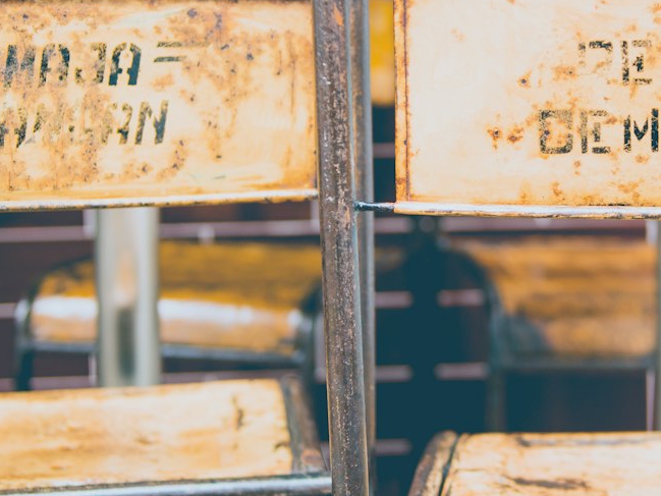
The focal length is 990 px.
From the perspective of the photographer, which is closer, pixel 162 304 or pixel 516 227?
pixel 162 304

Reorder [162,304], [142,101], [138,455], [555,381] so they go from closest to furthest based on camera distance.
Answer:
[142,101]
[138,455]
[162,304]
[555,381]

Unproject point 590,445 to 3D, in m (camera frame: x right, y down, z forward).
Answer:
(0.24, 0.18, 0.90)

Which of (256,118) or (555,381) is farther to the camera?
(555,381)

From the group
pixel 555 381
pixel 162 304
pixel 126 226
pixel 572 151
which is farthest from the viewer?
pixel 555 381

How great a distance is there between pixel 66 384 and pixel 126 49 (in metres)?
1.34

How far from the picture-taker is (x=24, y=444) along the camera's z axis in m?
0.99

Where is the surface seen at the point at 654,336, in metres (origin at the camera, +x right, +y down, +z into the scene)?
(0.41, 0.11, 1.22)

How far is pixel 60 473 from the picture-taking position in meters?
0.94

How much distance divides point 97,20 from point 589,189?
37 centimetres

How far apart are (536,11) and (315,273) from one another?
35.8 inches

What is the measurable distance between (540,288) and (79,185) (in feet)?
2.59

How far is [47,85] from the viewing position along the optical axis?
739mm

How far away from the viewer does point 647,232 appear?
183 centimetres

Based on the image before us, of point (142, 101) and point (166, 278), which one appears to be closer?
point (142, 101)

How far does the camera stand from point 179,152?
75cm

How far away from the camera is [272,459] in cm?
90

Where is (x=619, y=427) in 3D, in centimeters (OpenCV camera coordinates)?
(55, 34, 186)

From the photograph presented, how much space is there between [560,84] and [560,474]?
15.2 inches

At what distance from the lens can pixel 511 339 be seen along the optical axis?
1.27m

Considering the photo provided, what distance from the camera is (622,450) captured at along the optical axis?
0.89 m

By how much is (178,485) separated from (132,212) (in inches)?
17.3

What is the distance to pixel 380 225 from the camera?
1.87 m
